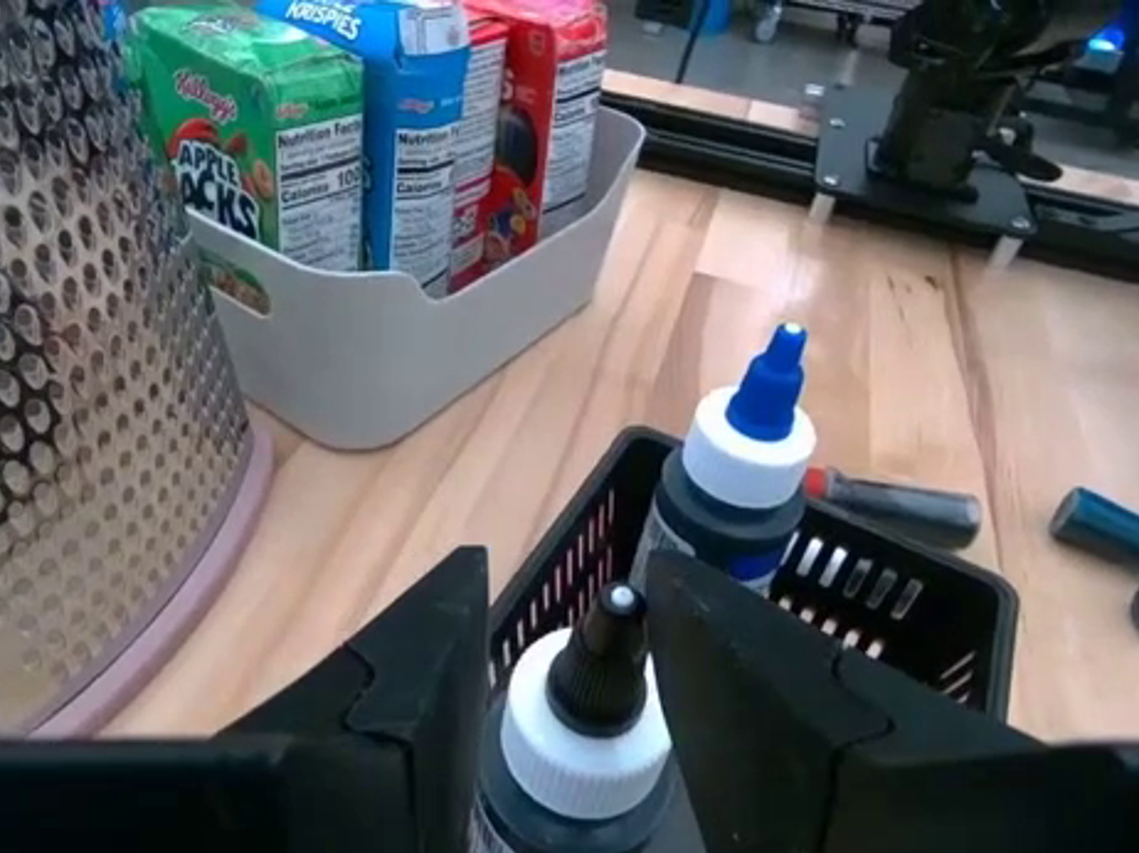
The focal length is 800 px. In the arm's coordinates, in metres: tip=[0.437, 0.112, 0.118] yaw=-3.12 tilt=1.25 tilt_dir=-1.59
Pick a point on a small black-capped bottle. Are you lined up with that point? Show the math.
Small black-capped bottle: at (573, 743)
Where the gripper would land if lowered straight down: (556, 666)
Gap right in the picture: about 0.004 m
Gap up in the picture: about -0.006 m
Picture right, in the arm's axes = (cos(yaw), sin(yaw)) = (cos(-3.12), sin(-3.12)) = (-1.000, -0.022)
Picture up, in the arm's axes = (-sin(yaw), cos(yaw)) = (0.022, -1.000)
Move = gap right * picture right + gap up * picture up = 0.004 * (-1.000, -0.022) + (-0.006) * (0.022, -1.000) = (-0.004, 0.006) m
Target = tip + move = (0.437, 0.112) + (-0.004, 0.006) = (0.433, 0.118) m
Distance to move = sqrt((-0.004)^2 + 0.006^2) = 0.007 m
Lined up (within 0.02 m)? 0.007 < 0.02, so yes
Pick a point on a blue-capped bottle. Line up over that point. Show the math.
Blue-capped bottle: at (740, 457)
Where the gripper would land if lowered straight down: (556, 666)
Gap right in the picture: about 0.044 m
Gap up in the picture: about 0.059 m
Picture right, in the arm's axes = (cos(yaw), sin(yaw)) = (cos(-3.12), sin(-3.12)) = (-1.000, -0.022)
Picture up, in the arm's axes = (-sin(yaw), cos(yaw)) = (0.022, -1.000)
Move = gap right * picture right + gap up * picture up = 0.044 * (-1.000, -0.022) + 0.059 * (0.022, -1.000) = (-0.043, -0.060) m
Target = tip + move = (0.437, 0.112) + (-0.043, -0.060) = (0.394, 0.052) m
Distance to move = sqrt((-0.043)^2 + (-0.060)^2) = 0.074 m
Lined up already (within 0.02 m)? 0.074 >= 0.02, so no
